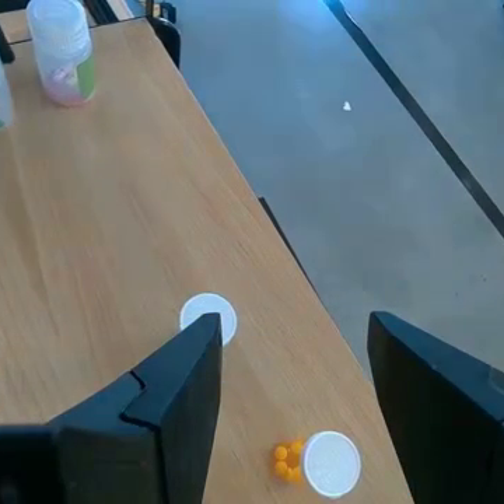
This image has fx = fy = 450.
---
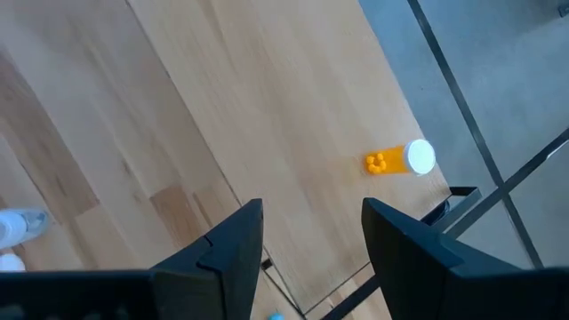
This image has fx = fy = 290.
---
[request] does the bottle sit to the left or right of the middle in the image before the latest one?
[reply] left
